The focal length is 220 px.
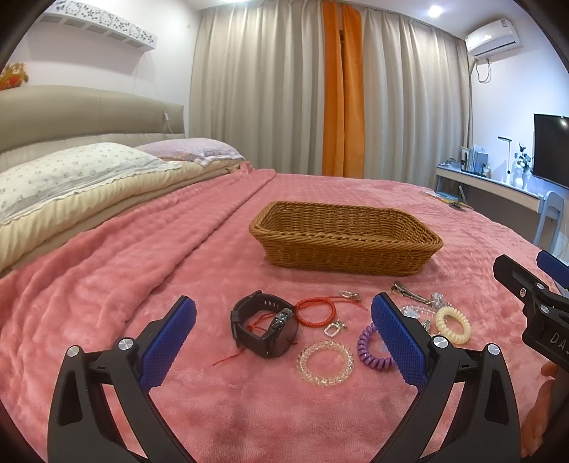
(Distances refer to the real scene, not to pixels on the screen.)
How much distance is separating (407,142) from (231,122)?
178.7 centimetres

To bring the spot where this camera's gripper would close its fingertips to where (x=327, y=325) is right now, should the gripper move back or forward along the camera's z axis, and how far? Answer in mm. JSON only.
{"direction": "forward", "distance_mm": 79}

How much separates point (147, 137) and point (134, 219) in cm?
109.7

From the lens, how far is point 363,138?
1879 mm

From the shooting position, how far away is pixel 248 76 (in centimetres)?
171.8

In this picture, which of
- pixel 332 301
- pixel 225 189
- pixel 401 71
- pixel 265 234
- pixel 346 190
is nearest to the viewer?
pixel 332 301

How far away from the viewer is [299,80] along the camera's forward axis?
171.9cm

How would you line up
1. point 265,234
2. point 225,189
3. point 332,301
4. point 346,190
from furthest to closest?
point 346,190, point 225,189, point 265,234, point 332,301

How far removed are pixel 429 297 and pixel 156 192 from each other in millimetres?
673

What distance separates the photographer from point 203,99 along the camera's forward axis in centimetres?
186.0

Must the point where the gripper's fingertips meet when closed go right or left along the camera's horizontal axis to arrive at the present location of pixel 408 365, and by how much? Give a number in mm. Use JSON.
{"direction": "right", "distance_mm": 48}

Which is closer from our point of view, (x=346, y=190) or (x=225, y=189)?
(x=225, y=189)

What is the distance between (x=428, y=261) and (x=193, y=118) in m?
2.402

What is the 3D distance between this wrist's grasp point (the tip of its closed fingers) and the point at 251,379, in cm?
8.4

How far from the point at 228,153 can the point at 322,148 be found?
1049mm

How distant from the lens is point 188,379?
13.6cm

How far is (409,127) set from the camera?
1.774 meters

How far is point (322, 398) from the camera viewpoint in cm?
12.9

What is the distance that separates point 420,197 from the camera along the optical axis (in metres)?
0.938

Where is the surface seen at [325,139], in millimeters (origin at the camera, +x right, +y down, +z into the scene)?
(390, -914, 1920)

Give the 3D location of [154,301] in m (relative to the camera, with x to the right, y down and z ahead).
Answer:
(-0.156, 0.078, 0.222)

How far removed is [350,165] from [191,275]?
6.556ft

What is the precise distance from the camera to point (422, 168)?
1.883 metres

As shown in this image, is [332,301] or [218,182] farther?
[218,182]

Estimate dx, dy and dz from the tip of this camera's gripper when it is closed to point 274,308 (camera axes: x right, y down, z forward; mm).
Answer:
(-10, 43, 95)

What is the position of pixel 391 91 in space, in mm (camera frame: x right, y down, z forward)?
(1091, -1471, 1676)

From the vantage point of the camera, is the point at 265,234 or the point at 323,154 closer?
the point at 265,234
